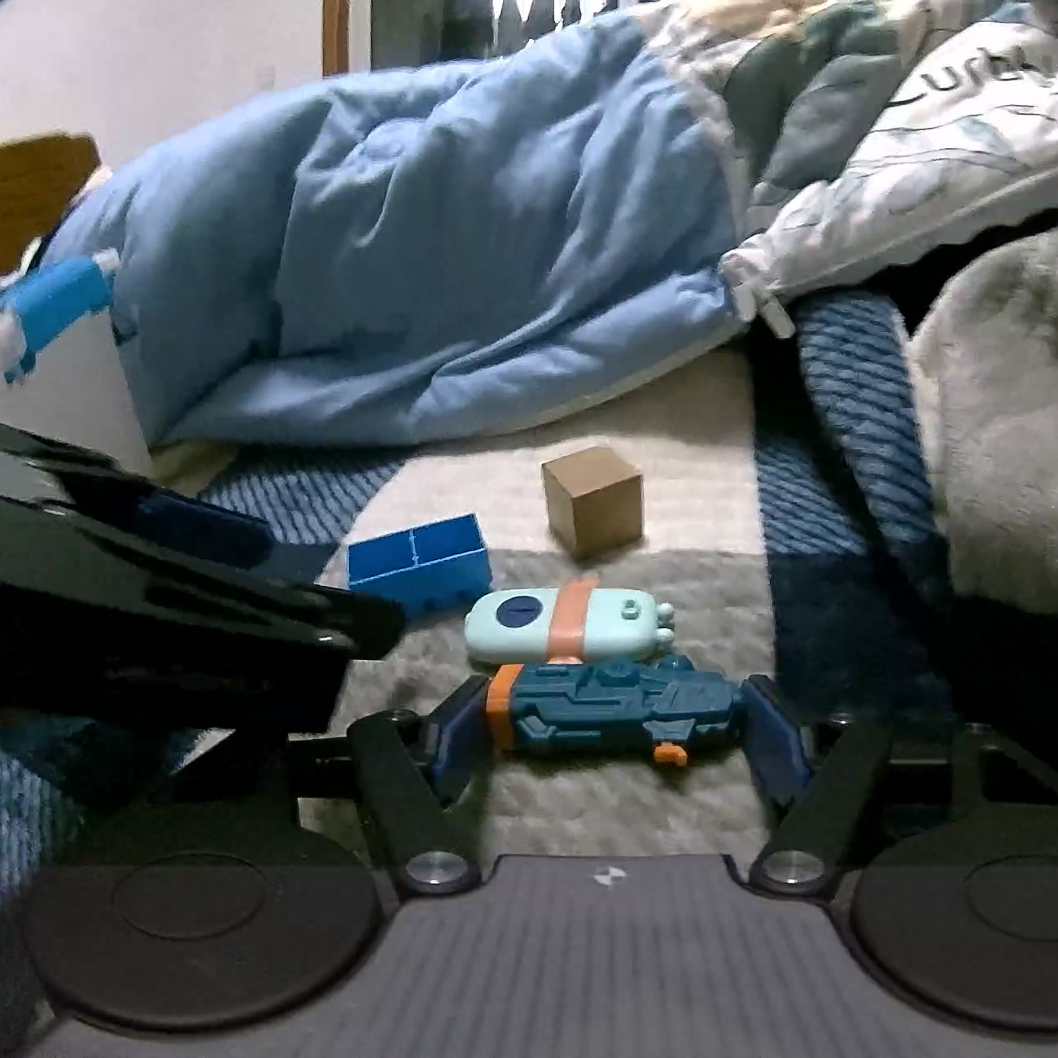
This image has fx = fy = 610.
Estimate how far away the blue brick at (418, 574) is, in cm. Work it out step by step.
Physical span ≈ 3.2 cm
Edges: (406, 529), (430, 619)
Span in the image = √((430 − 406)² + (619 − 529)²) = 93 px
Distance = focal length × physical span / span in the image = 610 × 3.2 / 93 = 21.0 cm
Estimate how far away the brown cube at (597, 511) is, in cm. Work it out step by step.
Physical span ≈ 4.1 cm
Edges: (581, 449), (609, 552)
Span in the image = √((609 − 581)² + (552 − 449)²) = 107 px
Distance = focal length × physical span / span in the image = 610 × 4.1 / 107 = 23.4 cm
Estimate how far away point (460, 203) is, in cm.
25.4
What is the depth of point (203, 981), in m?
0.032
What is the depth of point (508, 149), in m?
0.251
